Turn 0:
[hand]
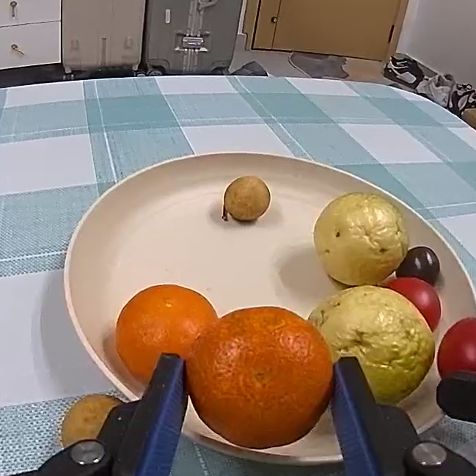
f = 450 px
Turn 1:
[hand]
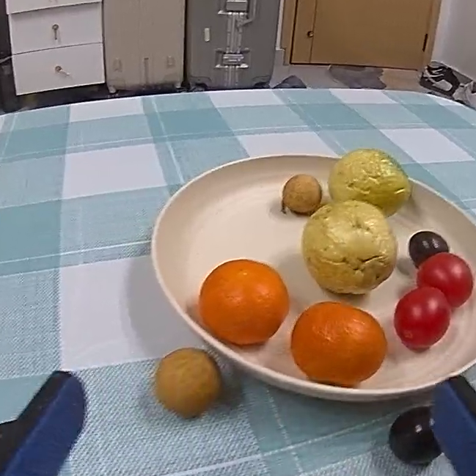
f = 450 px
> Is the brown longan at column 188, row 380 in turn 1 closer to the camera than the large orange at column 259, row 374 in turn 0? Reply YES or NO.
NO
